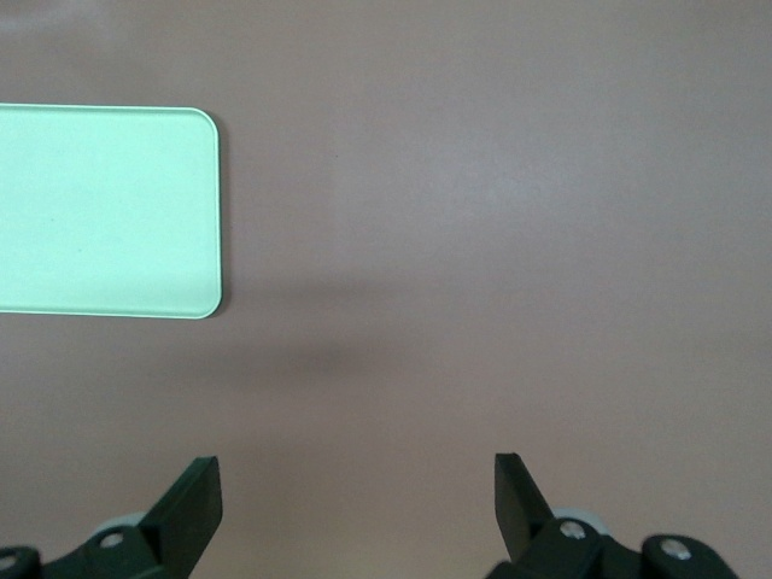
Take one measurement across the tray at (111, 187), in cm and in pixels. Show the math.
Actual span ≈ 26.6 cm
Opposite edges: (110, 106), (110, 314)
Span in the image = 314 - 106 = 208 px
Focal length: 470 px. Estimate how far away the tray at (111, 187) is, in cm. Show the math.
Distance from the camera = focal length * actual span / span in the image = 470 * 26.6 / 208 = 60.1 cm
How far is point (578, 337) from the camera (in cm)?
60.5
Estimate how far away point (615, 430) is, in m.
0.621
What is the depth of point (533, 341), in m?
0.609
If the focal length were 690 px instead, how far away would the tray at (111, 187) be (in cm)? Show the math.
Distance from the camera = focal length * actual span / span in the image = 690 * 26.6 / 208 = 88.2 cm
